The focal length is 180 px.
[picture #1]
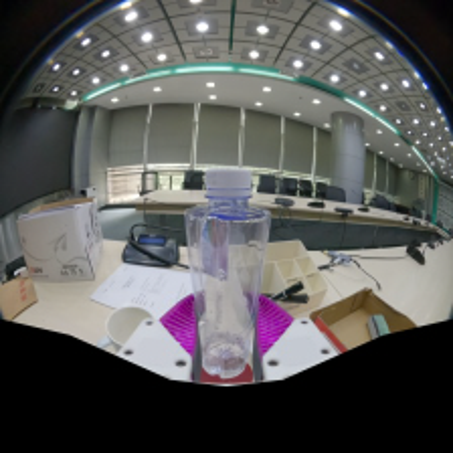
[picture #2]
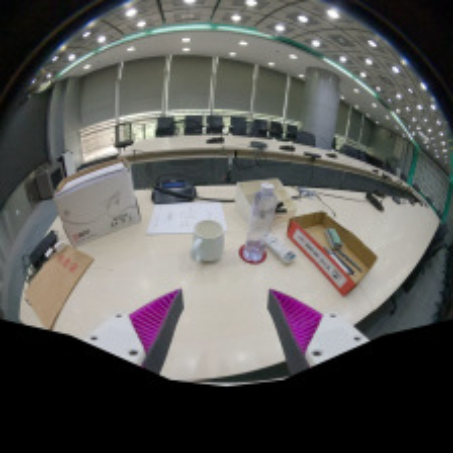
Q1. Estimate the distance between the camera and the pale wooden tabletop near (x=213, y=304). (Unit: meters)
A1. 0.40

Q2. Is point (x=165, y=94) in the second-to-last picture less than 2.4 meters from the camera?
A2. no

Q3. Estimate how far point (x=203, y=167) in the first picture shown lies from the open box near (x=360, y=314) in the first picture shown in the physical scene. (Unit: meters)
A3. 4.98

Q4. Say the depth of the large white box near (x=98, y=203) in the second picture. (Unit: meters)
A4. 0.47

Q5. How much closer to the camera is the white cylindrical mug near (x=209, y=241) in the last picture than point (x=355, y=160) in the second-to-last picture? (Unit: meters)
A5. 2.71

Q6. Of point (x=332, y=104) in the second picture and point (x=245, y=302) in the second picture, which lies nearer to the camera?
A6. point (x=245, y=302) in the second picture

